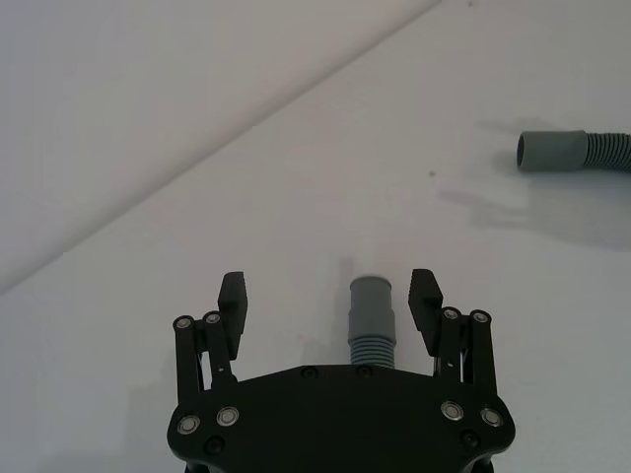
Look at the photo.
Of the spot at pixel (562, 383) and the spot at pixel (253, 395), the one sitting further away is the spot at pixel (562, 383).
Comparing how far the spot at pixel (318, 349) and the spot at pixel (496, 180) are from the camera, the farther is the spot at pixel (496, 180).
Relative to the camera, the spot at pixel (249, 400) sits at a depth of 3.8 inches.
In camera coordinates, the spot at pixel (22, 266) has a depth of 10.8 inches.
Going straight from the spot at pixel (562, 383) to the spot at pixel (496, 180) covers 6.0 inches.
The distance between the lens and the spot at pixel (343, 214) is 11.1 inches.
